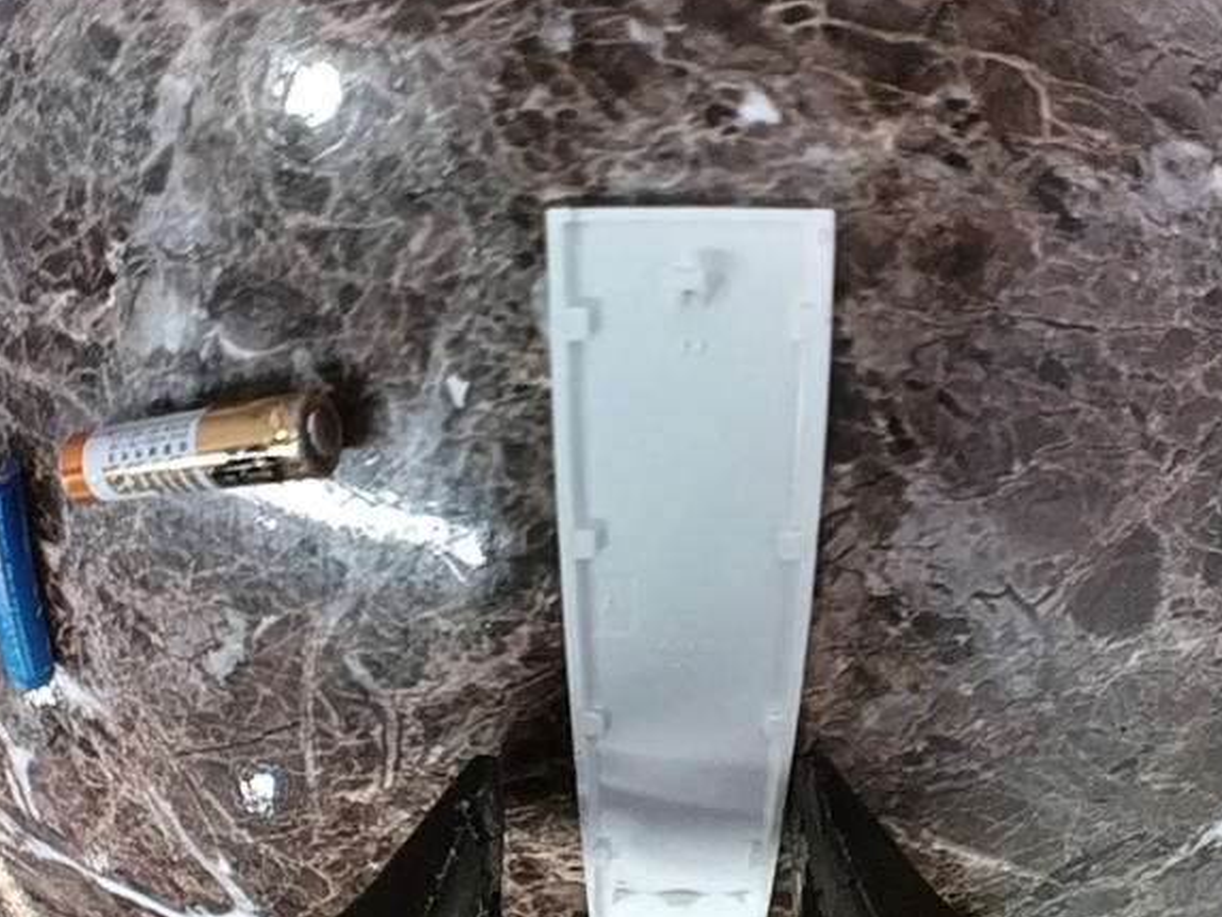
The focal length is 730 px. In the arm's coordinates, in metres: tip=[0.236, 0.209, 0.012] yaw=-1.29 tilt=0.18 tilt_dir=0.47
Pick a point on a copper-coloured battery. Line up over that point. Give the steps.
Copper-coloured battery: pixel (271, 438)
Spot straight below the gripper: (646, 788)
Gap right in the picture ≈ -0.041 m
Gap up in the picture ≈ 0.053 m
Picture right, in the arm's axes = (cos(yaw), sin(yaw)) = (cos(-1.29), sin(-1.29)) = (0.277, -0.961)
Picture up, in the arm's axes = (-sin(yaw), cos(yaw)) = (0.961, 0.277)
Move = gap right × picture right + gap up × picture up = -0.041 × (0.277, -0.961) + 0.053 × (0.961, 0.277) = (0.040, 0.054) m
Target = tip + move = (0.236, 0.209) + (0.040, 0.054) = (0.276, 0.263) m
Length of the move = √(0.040² + 0.054²) = 0.067 m
Lined up to begin with (within 0.02 m)? 0.067 ≥ 0.02, so no
